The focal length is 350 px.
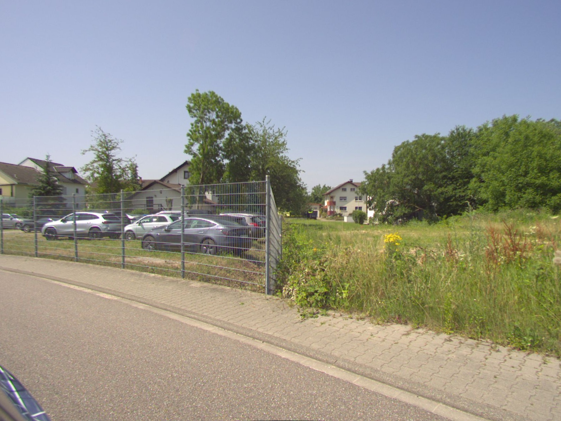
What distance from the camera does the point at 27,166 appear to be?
63881 mm

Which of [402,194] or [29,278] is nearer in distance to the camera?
[29,278]

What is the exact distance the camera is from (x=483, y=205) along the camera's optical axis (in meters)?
39.4

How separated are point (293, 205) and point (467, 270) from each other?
4329cm

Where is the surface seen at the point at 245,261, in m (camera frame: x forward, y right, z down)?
(11.68, -1.14, 1.66)

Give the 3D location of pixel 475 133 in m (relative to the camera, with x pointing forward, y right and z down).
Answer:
(41.82, 23.60, -8.99)

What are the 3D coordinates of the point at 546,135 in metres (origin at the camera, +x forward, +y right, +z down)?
(32.76, 25.29, -6.96)

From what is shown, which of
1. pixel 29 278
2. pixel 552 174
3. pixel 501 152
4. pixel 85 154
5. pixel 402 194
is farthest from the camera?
pixel 402 194

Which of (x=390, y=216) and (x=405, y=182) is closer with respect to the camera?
(x=405, y=182)

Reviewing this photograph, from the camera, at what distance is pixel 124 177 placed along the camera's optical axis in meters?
48.6

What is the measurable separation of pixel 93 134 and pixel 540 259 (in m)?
48.1

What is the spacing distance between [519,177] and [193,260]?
32.8m

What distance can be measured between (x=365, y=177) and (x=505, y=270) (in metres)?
47.7

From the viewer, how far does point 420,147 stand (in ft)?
146

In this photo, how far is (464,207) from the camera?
42.2 meters

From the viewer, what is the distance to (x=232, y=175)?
44893mm

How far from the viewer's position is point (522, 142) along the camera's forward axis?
3261cm

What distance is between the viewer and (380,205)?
146 ft

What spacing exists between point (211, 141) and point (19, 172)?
120 ft

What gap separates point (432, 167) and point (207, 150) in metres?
28.4

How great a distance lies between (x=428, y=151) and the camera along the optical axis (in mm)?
44934

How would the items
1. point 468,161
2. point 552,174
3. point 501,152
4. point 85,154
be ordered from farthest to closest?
point 85,154
point 468,161
point 501,152
point 552,174

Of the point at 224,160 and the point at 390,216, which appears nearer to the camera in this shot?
the point at 224,160
